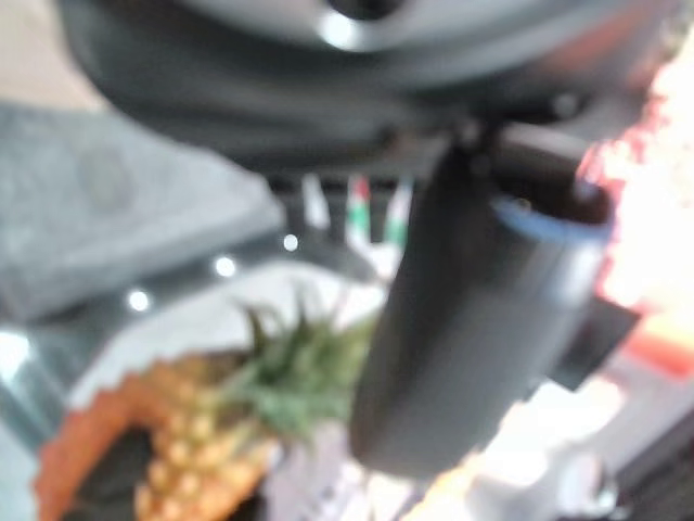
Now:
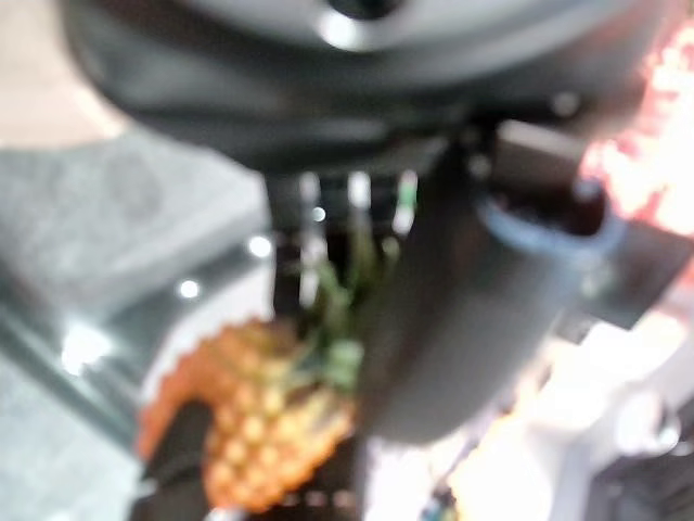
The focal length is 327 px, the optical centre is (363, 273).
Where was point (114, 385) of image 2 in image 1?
[46, 385]
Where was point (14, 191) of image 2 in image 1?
out of view
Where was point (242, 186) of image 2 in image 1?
[221, 198]
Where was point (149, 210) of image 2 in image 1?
[117, 206]
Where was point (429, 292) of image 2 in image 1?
on the gripper
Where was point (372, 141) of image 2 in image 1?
on the gripper
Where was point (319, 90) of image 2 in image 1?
on the gripper
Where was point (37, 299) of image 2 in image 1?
out of view
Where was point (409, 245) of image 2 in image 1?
on the gripper
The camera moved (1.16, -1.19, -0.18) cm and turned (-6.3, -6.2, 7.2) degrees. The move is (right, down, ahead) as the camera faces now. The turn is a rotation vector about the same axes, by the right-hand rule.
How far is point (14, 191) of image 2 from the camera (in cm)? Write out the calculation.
Match in image 1: out of view, so can't triangulate
Depth ≈ 39.8 cm
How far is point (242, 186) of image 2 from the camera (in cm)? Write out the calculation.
Match in image 1: (221, 198)
Lens distortion: small
Without the rotation = (221, 198) rotated by (6.3, 6.2, -7.2) degrees = (248, 179)
Disparity in y = 179 − 186 = -7 px, too small to triangulate
Depth ≈ 63.4 cm
